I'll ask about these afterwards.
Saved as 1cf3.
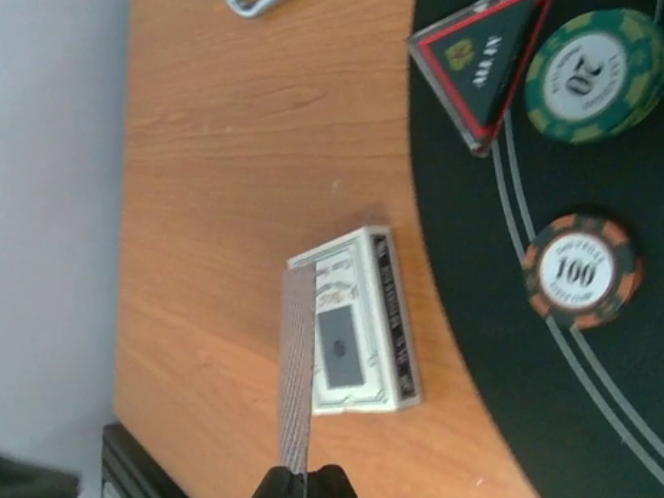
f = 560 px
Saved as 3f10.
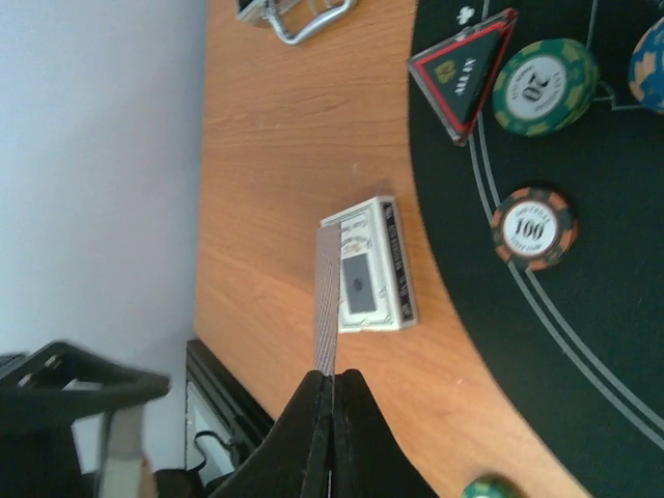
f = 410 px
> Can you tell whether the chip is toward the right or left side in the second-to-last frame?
Right.
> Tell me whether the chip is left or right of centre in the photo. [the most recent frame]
Right.
